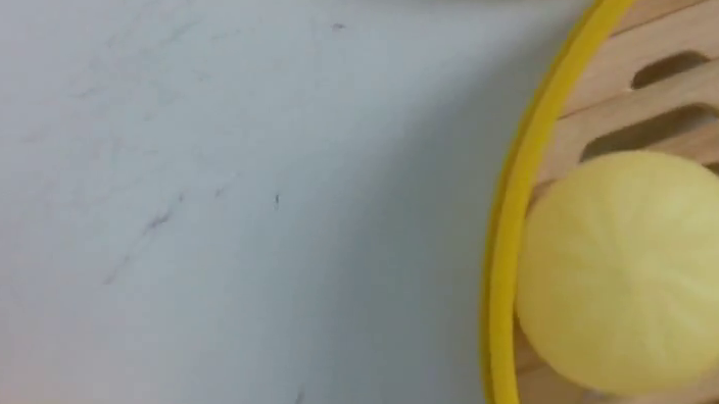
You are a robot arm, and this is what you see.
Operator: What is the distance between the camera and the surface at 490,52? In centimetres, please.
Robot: 25.4 centimetres or so.
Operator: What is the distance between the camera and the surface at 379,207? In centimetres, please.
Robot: 25.9 centimetres or so.
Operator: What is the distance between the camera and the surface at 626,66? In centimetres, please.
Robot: 21.6 centimetres or so.
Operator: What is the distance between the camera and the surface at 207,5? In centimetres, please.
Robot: 26.5 centimetres or so.
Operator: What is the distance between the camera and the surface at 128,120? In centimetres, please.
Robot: 26.9 centimetres or so.
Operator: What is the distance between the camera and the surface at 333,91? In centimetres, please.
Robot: 26.0 centimetres or so.
